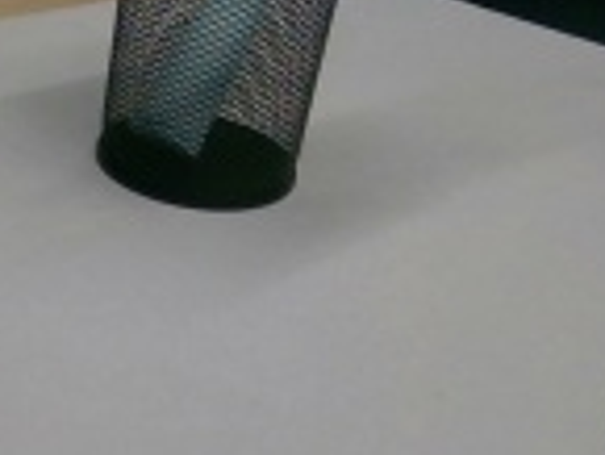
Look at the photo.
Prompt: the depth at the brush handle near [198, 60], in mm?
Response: 327 millimeters.

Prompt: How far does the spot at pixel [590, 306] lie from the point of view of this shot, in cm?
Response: I'd say 36.0 centimeters.

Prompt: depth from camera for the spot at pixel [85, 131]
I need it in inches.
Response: 15.6 inches from the camera.

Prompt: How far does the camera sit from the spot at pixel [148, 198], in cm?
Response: Maybe 35.3 centimeters.

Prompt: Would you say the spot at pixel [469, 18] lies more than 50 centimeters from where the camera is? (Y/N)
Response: Y

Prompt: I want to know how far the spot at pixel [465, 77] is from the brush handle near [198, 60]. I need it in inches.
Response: Somewhere around 11.0 inches.

